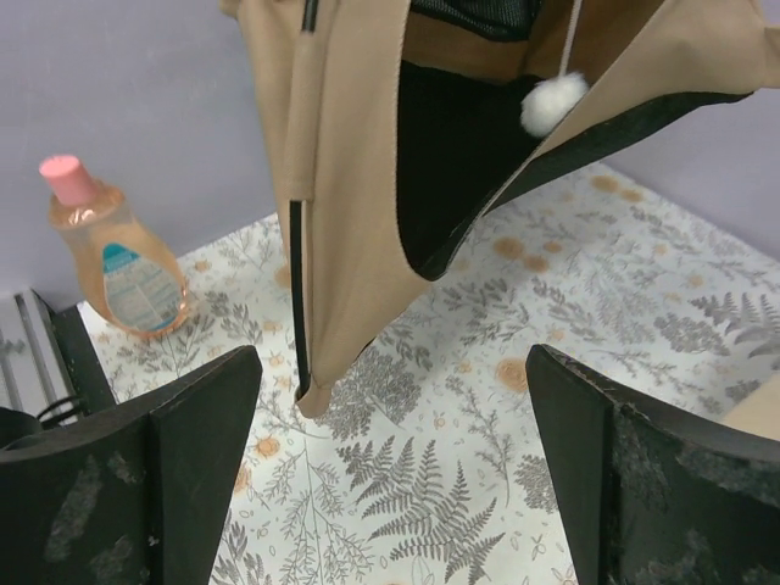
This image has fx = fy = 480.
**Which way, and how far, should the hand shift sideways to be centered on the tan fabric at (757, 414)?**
right by 263 mm

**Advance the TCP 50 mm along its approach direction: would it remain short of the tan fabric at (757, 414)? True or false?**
true

